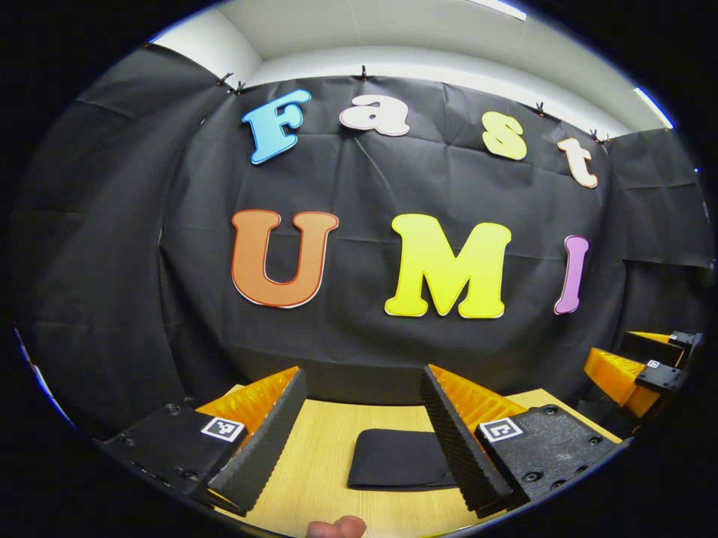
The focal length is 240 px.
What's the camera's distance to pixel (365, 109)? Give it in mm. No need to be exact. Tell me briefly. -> About 576 millimetres from the camera.
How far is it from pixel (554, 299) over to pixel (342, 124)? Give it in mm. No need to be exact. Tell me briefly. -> About 863 millimetres.
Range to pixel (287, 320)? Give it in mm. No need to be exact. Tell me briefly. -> Around 565 millimetres.
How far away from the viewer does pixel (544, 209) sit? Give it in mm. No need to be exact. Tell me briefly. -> Approximately 529 millimetres.
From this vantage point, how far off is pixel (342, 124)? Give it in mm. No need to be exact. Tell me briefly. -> The camera is 584 millimetres from pixel (342, 124).
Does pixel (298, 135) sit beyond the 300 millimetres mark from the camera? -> yes
